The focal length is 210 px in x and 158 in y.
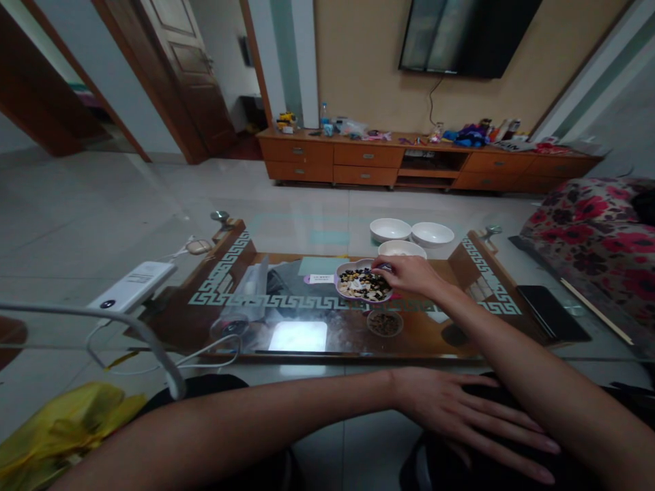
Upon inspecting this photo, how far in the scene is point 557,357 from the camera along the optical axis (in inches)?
8.69

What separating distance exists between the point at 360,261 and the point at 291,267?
33.1 cm

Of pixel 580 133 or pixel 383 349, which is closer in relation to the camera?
pixel 383 349

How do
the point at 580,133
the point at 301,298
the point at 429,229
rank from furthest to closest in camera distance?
1. the point at 580,133
2. the point at 429,229
3. the point at 301,298

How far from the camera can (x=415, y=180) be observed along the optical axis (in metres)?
1.868

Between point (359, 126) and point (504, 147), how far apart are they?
1130 mm

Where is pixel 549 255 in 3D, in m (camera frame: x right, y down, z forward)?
(1.178, 0.072, 0.983)

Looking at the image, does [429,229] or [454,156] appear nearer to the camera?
[429,229]

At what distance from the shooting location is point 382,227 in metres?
0.601

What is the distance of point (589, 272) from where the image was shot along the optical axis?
31.43 inches

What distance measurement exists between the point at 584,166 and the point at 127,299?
2.892 meters

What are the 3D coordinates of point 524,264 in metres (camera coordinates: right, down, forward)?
(1.130, 0.148, 1.081)

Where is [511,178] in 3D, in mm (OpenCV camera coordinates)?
(1478, -718, 1532)

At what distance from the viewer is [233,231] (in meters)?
0.780

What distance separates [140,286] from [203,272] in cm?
16.1

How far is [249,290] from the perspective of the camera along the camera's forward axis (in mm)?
838

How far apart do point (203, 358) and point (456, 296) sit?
825mm

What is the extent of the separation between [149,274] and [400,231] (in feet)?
1.974

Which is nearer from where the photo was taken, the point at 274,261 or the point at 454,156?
the point at 274,261

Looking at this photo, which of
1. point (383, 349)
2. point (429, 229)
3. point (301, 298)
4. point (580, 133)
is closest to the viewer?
point (301, 298)

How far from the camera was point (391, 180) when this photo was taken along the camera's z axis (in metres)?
1.764

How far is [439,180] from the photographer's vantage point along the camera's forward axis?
1.782 metres

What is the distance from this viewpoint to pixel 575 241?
33.31 inches
